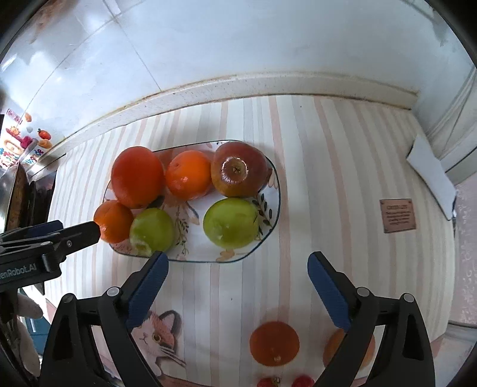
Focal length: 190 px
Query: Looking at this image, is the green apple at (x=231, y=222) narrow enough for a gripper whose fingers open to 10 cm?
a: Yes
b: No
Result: a
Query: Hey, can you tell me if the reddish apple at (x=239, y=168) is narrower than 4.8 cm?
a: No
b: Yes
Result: a
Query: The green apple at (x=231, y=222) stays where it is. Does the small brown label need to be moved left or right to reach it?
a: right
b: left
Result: b
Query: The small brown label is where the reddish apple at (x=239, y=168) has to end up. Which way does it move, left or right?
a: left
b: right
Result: b
